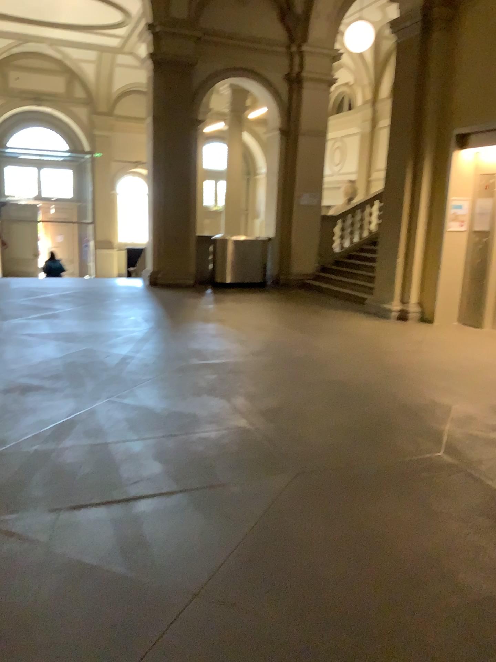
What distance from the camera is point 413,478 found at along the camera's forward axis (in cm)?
315

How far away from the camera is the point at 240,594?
83.1 inches

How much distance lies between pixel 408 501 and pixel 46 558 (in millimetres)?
1772

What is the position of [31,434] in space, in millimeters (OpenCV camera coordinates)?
(-1395, 674, 3537)

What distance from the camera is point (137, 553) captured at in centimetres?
235

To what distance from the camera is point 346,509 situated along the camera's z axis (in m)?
2.77

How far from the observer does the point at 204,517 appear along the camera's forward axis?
265 centimetres

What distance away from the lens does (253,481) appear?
3029 mm

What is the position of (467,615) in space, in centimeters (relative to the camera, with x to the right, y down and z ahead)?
(81, 106, 206)

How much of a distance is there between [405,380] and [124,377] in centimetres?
250

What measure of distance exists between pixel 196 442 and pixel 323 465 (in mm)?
819

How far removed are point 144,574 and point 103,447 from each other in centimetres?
128

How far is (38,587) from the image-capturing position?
2.12m

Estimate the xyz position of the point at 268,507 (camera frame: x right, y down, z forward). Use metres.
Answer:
(0.10, 0.89, 2.76)

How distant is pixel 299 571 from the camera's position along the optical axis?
7.45ft

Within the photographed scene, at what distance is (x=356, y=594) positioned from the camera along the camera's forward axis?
2.15 meters
